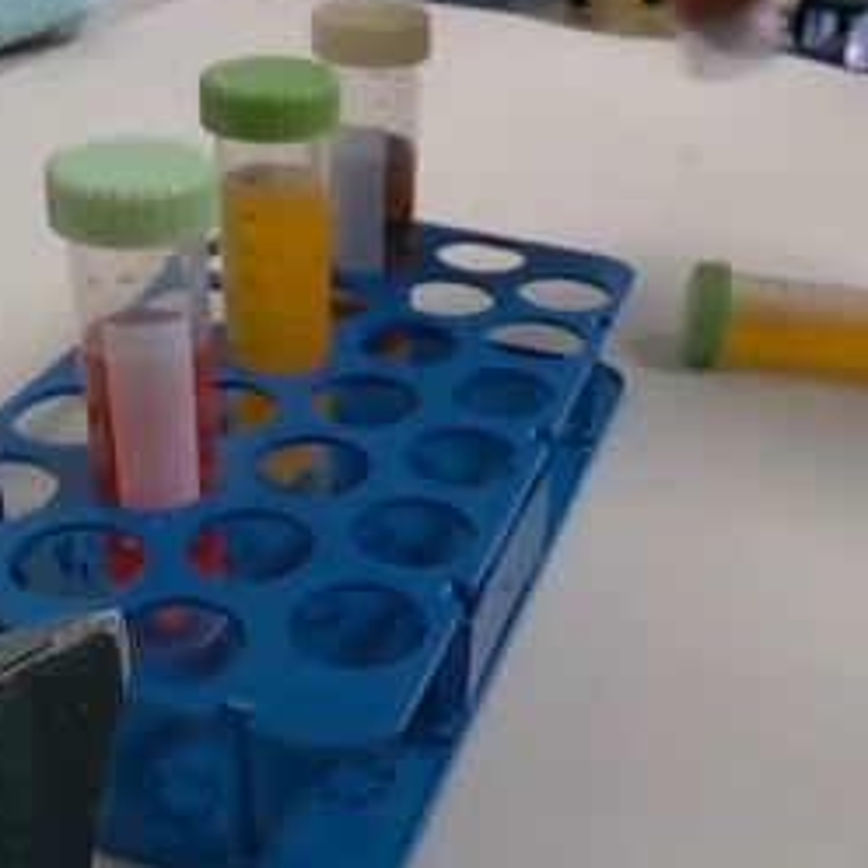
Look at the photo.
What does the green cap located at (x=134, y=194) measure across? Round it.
Roughly 3 cm
